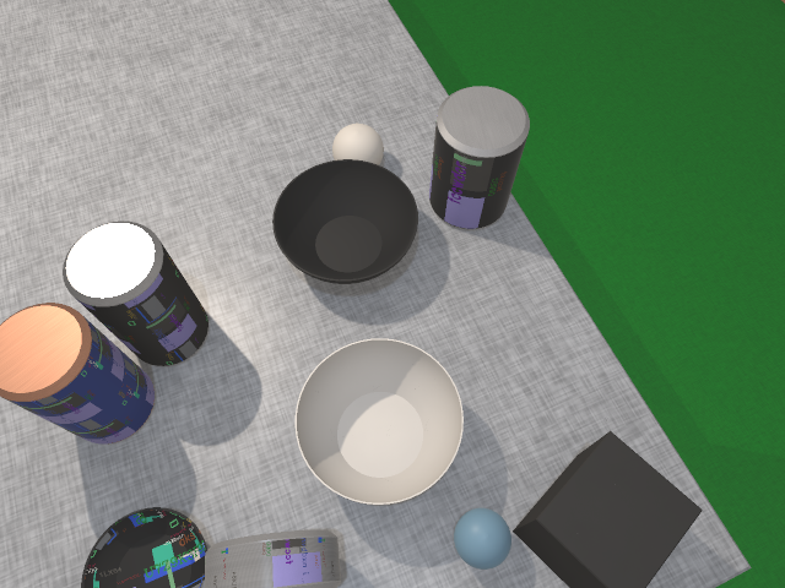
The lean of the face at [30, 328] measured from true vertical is 90 deg.
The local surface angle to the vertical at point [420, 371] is 26 deg.
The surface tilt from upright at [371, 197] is 42 deg.
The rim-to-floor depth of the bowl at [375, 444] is 0.050 m.
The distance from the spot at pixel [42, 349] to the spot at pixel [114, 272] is 0.064 m.
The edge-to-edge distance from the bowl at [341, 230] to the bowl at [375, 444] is 0.055 m.
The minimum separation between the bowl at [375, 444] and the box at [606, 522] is 0.061 m.
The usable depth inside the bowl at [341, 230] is 0.042 m.
